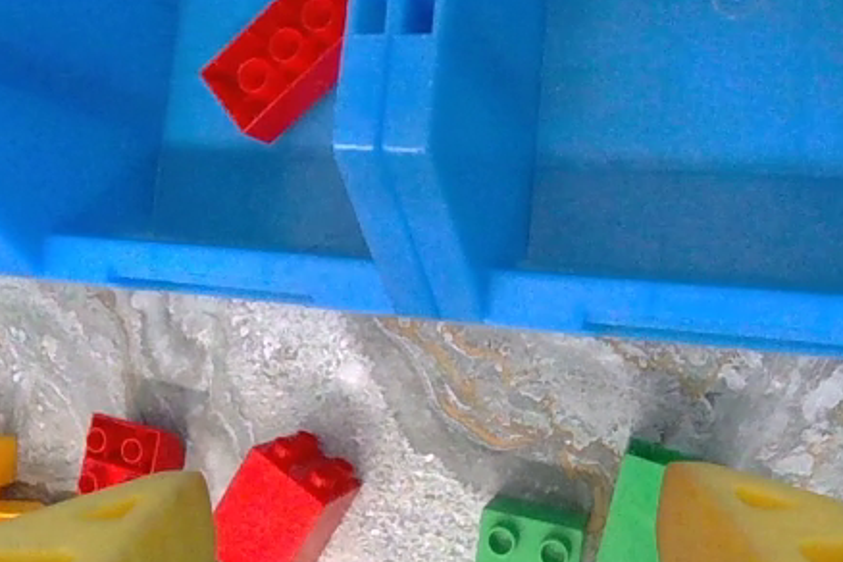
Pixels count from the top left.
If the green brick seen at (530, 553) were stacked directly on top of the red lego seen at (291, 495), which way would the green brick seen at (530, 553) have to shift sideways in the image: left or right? left
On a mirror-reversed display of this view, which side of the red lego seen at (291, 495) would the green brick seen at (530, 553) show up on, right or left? left
